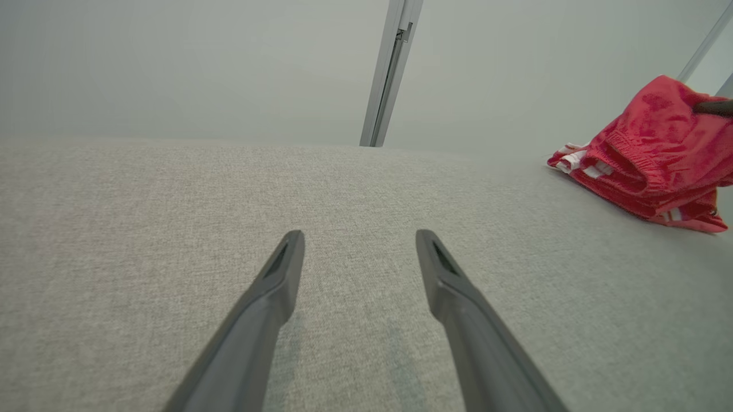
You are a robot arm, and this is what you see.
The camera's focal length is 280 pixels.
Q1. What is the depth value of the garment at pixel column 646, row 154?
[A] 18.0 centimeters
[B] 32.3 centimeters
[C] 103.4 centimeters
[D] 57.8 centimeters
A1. [B] 32.3 centimeters

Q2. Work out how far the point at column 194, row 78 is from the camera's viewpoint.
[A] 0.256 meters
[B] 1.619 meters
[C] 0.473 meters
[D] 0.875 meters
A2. [C] 0.473 meters

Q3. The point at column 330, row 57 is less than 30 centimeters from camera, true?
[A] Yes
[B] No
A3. [B] No

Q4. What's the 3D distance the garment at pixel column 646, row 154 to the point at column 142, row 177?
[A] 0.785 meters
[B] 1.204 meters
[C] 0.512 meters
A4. [C] 0.512 meters

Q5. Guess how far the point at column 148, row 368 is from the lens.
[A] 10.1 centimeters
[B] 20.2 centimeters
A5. [A] 10.1 centimeters

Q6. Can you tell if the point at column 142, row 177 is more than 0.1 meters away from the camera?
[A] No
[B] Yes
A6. [B] Yes

